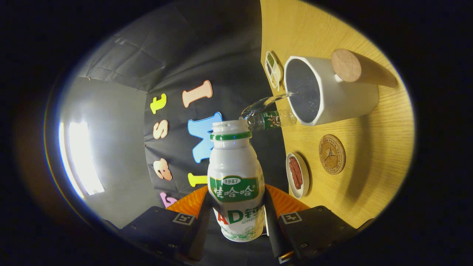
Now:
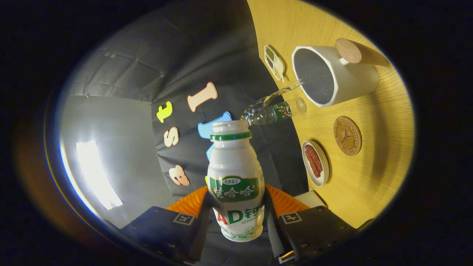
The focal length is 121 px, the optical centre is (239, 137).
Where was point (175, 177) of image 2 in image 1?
[158, 170]
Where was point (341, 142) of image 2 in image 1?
[324, 160]
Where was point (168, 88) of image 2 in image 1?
[166, 80]
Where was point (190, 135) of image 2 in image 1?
[179, 130]
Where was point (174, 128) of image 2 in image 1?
[165, 121]
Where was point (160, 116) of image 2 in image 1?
[153, 107]
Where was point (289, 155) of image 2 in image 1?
[273, 163]
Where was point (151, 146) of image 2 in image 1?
[140, 136]
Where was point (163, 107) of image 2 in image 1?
[158, 98]
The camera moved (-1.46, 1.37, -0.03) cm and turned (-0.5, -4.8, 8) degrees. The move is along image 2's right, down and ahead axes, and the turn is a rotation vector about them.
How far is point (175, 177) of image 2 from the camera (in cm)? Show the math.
In image 1: (158, 170)
Lens distortion: too large to triangulate
Depth ≈ 98.7 cm
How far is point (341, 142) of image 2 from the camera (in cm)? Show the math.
In image 1: (324, 160)
Lens distortion: too large to triangulate
Depth ≈ 18.1 cm
